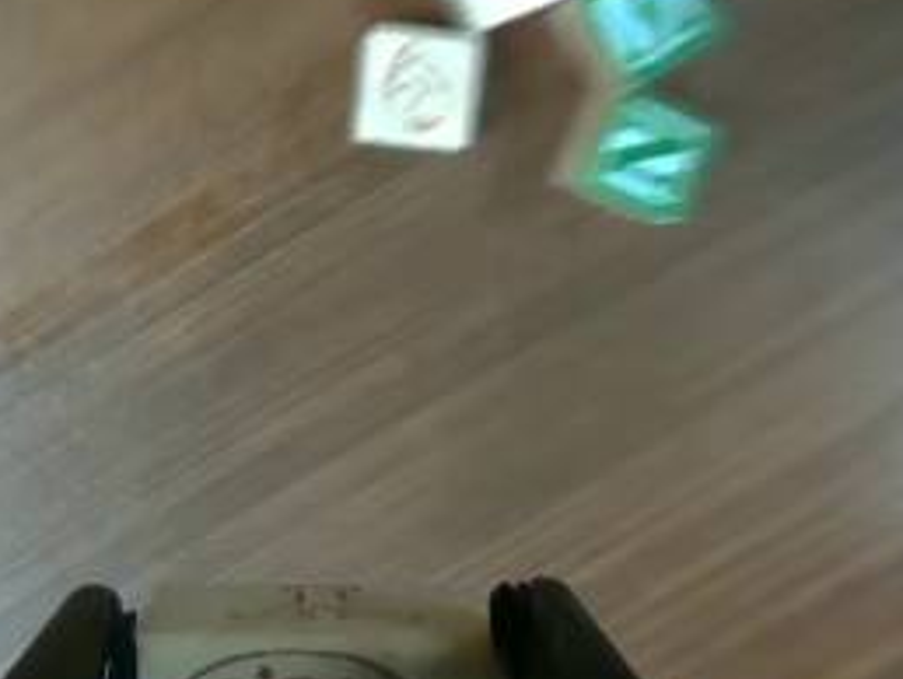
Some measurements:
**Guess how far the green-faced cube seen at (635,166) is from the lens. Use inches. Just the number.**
11.9

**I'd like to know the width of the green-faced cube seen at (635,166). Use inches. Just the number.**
1.3

